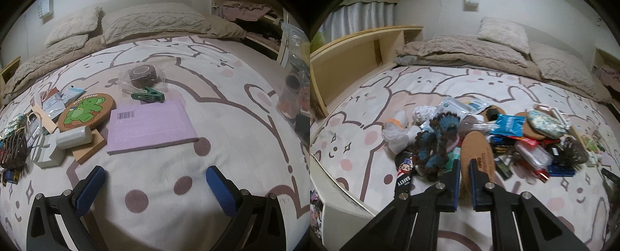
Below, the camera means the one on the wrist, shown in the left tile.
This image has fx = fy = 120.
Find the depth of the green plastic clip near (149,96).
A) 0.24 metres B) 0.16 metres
B) 0.16 metres
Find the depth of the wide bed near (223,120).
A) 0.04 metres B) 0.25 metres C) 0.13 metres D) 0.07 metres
C) 0.13 metres
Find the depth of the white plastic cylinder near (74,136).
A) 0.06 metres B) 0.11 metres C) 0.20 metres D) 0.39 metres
B) 0.11 metres
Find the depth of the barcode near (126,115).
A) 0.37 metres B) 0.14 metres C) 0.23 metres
B) 0.14 metres
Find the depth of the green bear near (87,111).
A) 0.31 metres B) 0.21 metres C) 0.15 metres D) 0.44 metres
C) 0.15 metres
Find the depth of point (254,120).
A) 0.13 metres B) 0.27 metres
A) 0.13 metres
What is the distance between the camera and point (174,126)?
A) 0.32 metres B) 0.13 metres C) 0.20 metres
B) 0.13 metres
